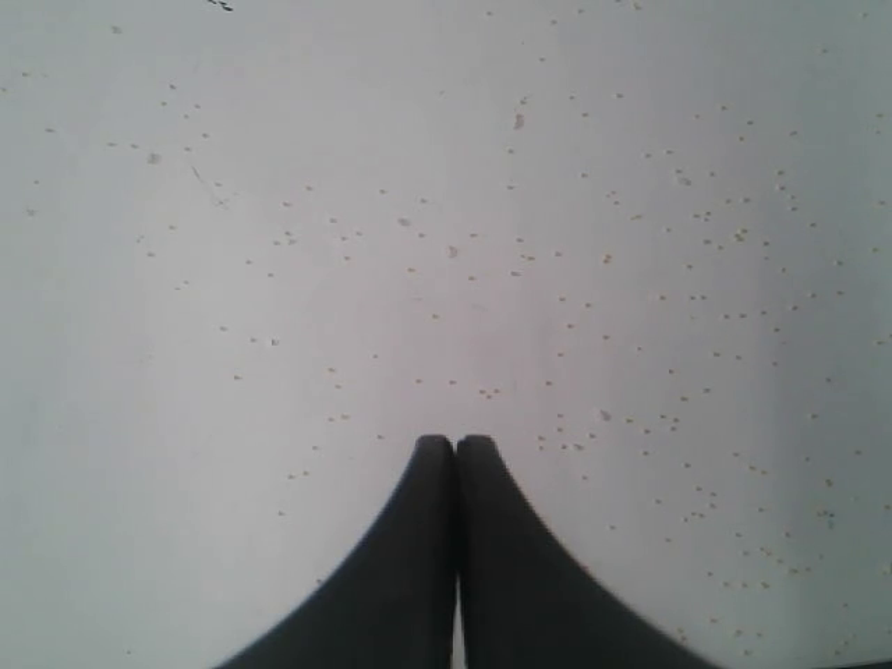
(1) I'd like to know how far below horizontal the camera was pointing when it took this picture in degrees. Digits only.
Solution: 86
